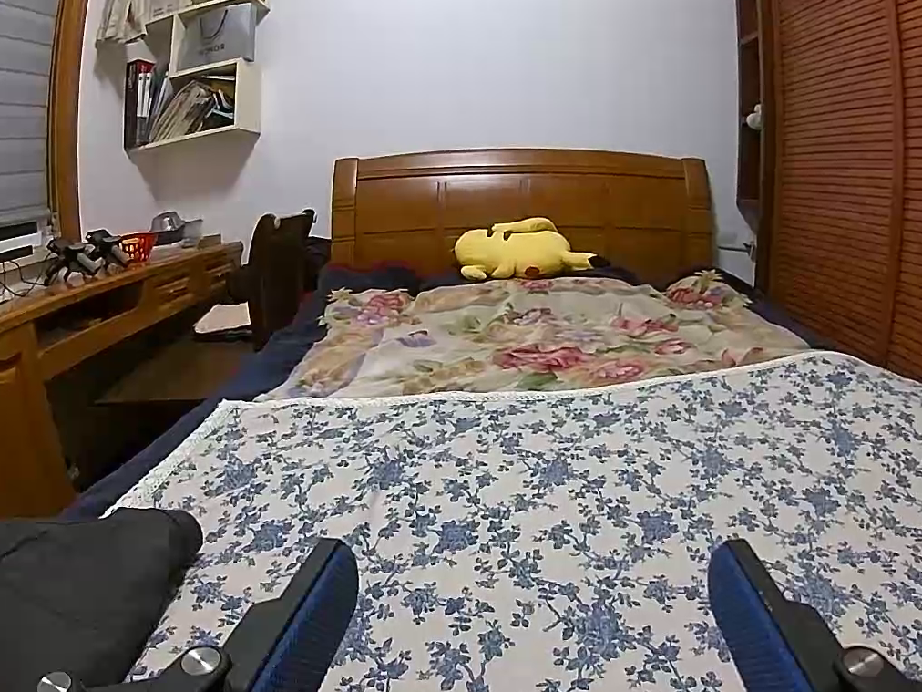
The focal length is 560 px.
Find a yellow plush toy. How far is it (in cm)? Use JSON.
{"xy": [519, 250], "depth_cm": 183.8}
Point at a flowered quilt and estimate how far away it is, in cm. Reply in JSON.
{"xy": [547, 341], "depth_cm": 136.4}
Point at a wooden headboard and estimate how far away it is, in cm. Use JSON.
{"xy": [519, 195], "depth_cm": 194.0}
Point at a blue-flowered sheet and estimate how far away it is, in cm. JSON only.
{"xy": [547, 487], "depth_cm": 69.2}
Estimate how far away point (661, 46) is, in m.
1.836
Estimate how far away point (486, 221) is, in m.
1.935
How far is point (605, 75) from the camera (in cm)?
187.0
